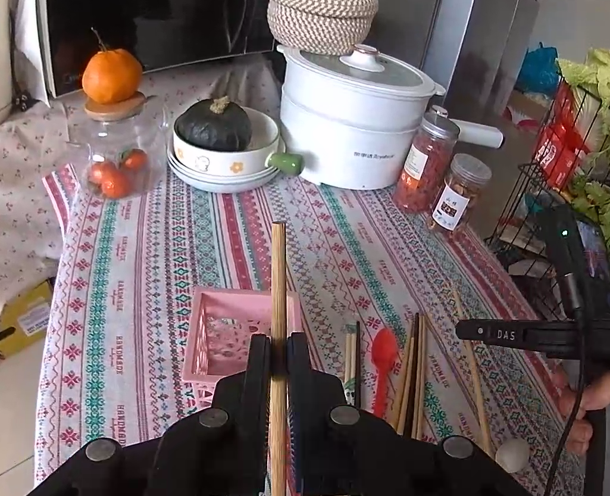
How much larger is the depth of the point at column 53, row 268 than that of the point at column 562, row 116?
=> 93 mm.
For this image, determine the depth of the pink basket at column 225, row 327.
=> 293 mm.
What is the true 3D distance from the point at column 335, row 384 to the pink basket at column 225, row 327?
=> 215 mm.
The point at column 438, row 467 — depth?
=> 64 mm.
